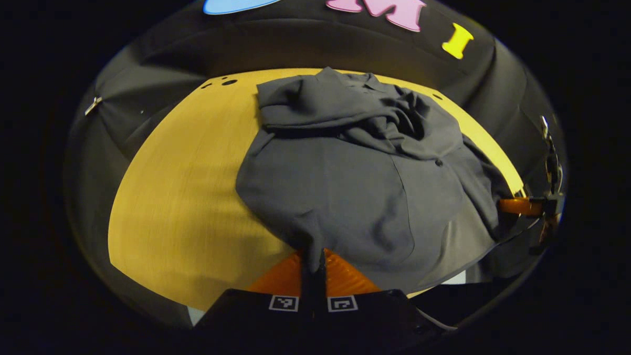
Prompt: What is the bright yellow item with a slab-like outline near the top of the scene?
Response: It is a letter I.

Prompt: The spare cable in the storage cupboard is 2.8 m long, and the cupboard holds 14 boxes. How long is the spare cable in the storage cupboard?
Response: 2.8 m

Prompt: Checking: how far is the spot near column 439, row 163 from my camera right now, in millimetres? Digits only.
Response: 226

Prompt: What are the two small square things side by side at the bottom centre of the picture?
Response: They are black-and-white printed markers.

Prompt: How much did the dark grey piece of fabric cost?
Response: The photo can't show what the fabric cost, so I can't tell.

